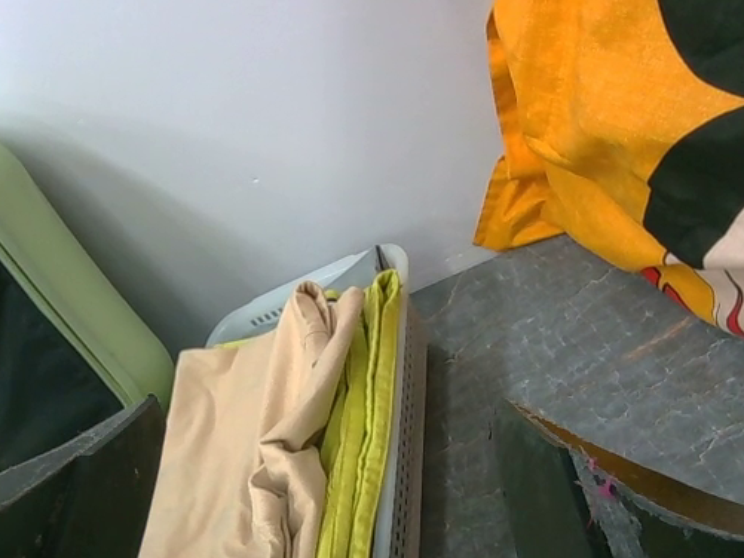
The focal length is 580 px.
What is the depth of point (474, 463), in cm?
47.6
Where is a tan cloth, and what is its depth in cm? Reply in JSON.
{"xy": [226, 555], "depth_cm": 39.8}
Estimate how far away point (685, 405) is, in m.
0.40
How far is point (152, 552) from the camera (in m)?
0.44
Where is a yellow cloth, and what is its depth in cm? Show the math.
Location: (355, 450)
Opposite edges: (323, 449), (385, 462)
Apparent size = sqrt((385 - 323)**2 + (462 - 449)**2) = 63 px
True size ~ 4.4 cm
Distance = focal length * true size / apparent size = 580 * 4.4 / 63 = 40.5 cm
